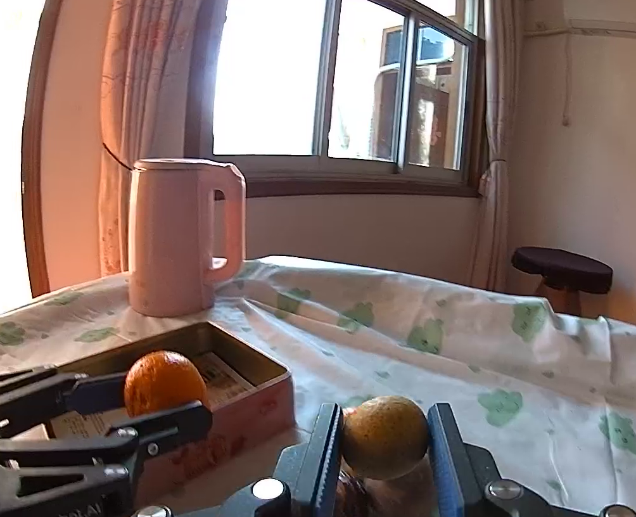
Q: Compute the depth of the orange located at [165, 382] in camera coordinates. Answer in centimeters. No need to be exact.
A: Depth: 17 cm.
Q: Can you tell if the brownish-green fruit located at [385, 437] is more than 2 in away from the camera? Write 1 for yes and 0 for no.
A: 1
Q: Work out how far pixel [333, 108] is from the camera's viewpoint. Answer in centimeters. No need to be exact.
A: I'd estimate 159 cm.
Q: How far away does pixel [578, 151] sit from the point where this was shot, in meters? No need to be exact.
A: About 1.98 m from the camera.
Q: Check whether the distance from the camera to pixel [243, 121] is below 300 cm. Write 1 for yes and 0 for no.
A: 1
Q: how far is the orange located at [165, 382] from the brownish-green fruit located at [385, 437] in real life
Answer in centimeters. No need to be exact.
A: Straight line: 11 cm.
